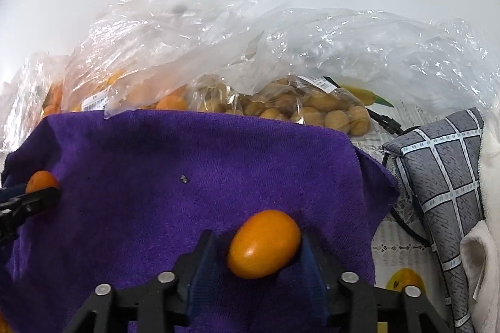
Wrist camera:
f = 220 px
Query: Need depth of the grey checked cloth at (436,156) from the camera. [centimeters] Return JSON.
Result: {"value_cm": 12.1}
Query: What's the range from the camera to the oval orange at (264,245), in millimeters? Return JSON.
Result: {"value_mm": 101}
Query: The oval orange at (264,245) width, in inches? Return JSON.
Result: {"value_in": 1.6}
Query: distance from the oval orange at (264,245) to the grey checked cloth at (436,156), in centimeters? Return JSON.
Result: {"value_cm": 13.7}
